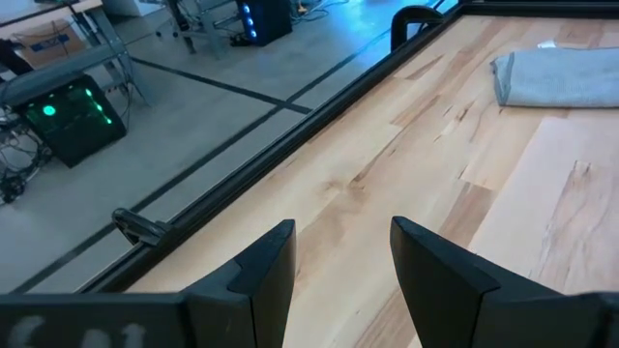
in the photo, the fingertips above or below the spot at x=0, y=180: Below
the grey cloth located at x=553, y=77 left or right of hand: Right
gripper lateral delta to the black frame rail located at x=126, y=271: 0.186 m to the left
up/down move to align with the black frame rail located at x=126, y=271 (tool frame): 0.127 m down
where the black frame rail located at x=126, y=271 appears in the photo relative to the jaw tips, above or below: Below
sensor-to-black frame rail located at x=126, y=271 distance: 0.291 m
